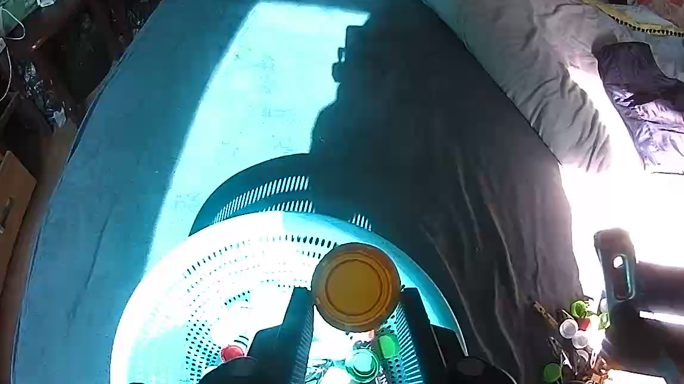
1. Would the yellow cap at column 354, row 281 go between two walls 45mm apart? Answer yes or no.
Yes.
